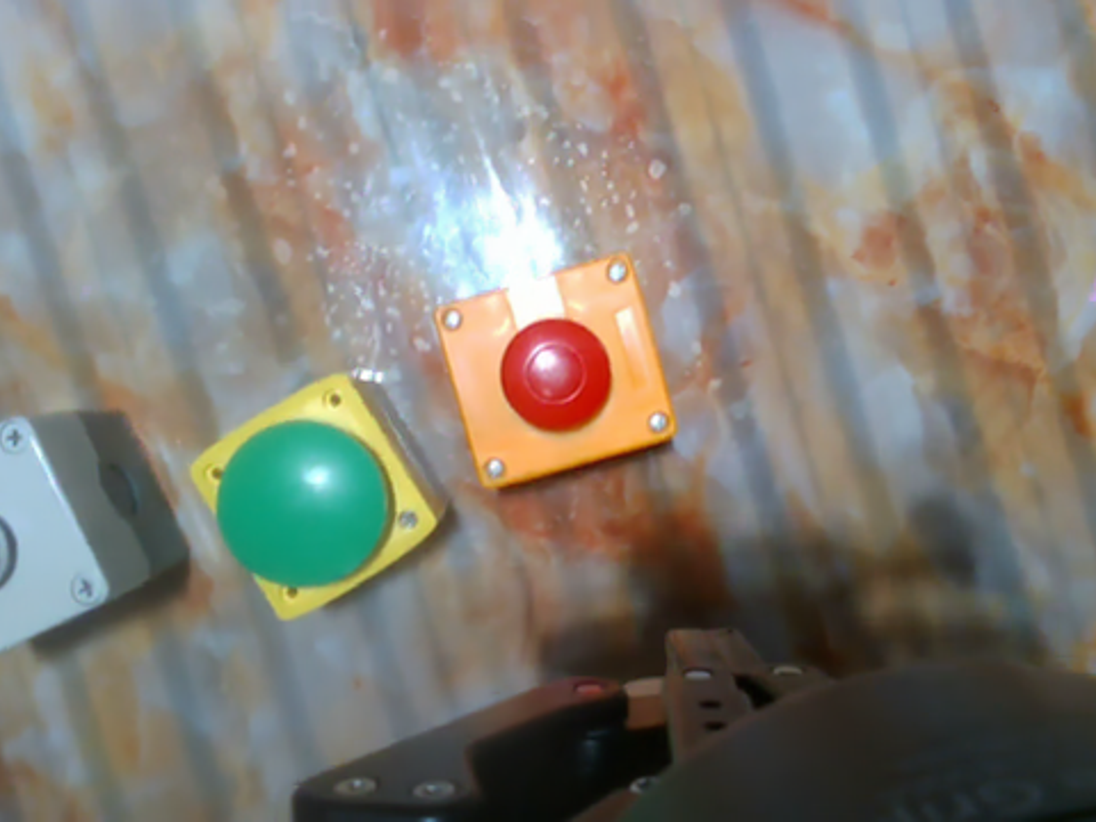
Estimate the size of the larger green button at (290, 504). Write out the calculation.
Physical size ≈ 6.1 cm
Opposite edges: (218, 504), (389, 504)
Apparent size = 389 - 218 = 171 px
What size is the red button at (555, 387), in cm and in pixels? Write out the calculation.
Physical size ≈ 3.9 cm
Opposite edges: (555, 320), (555, 430)
Apparent size = 430 - 320 = 110 px
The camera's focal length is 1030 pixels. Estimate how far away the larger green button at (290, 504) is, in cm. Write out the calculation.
Depth = focal length · physical size / apparent size = 1030 · 6.1 / 171 = 36.7 cm
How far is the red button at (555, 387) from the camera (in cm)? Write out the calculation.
Depth = focal length · physical size / apparent size = 1030 · 3.9 / 110 = 36.5 cm
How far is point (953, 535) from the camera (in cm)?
45.4
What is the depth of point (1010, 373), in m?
0.451
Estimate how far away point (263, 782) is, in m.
0.462
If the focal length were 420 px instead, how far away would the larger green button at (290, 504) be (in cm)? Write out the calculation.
Depth = focal length · physical size / apparent size = 420 · 6.1 / 171 = 15.0 cm
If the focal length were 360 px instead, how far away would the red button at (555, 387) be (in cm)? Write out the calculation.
Depth = focal length · physical size / apparent size = 360 · 3.9 / 110 = 12.8 cm
